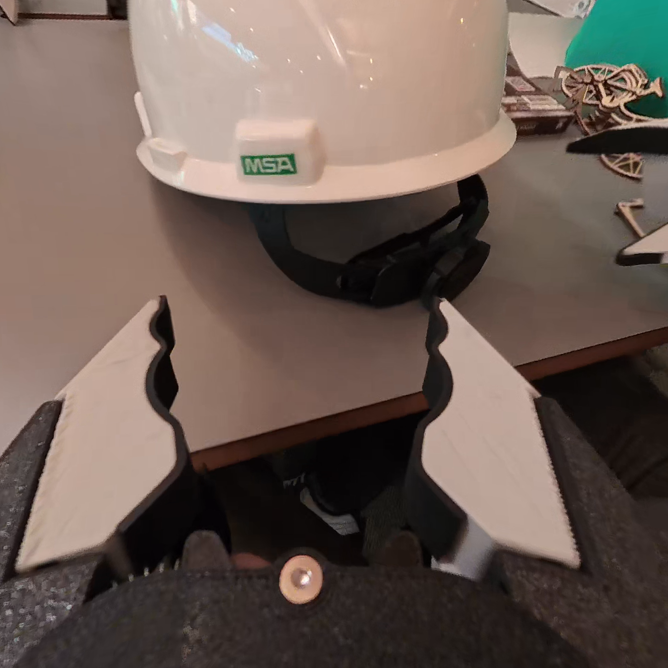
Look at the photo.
Question: What's the distance to the glossy white hard hat seen at (319, 38) from the camera position? Use a full sentence.
Answer: The glossy white hard hat seen at (319, 38) sits 15.0 cm from the camera.

Question: How far away does point (530, 270) sit from the point where this was shot? Use a full sentence.
Answer: The camera depth at point (530, 270) is 28.1 cm.

Question: Calculate the distance from point (406, 33) to the glossy white hard hat seen at (319, 38). Use a full sentence.
Answer: From point (406, 33) to the glossy white hard hat seen at (319, 38) it is 3.5 cm.

Question: What depth would a depth sensor at the camera report for point (406, 33)? Use a full sentence.
Answer: From the lens, point (406, 33) is about 15.4 cm away.

Question: Estimate the true distance between point (646, 126) and point (552, 530). Use a full sentence.
Answer: Point (646, 126) and point (552, 530) sit about 27.8 cm from each other.

Question: How much more remote from the camera is point (457, 304) than point (552, 530)? Use a full sentence.
Answer: From the camera, point (457, 304) is more distant than point (552, 530) by 18.6 cm.

Question: How far is point (64, 67) to point (530, 270)? Use a full sentence.
Answer: A string stretched from point (64, 67) to point (530, 270) would measure 48.2 cm.

Question: Which one is more distant from the lens: point (646, 126) or point (64, 67)? Use a full sentence.
Answer: Comparing point (64, 67) and point (646, 126), the more distant object is point (64, 67).

